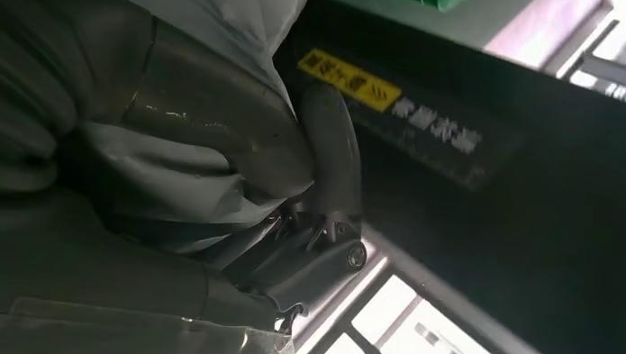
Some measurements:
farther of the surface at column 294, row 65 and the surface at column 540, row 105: The surface at column 294, row 65
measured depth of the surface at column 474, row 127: 220 mm
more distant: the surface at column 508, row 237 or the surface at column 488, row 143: The surface at column 488, row 143
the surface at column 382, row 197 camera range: 210 mm
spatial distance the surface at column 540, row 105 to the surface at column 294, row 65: 161 mm
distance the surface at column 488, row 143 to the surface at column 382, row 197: 67 mm
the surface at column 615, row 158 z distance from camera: 192 mm
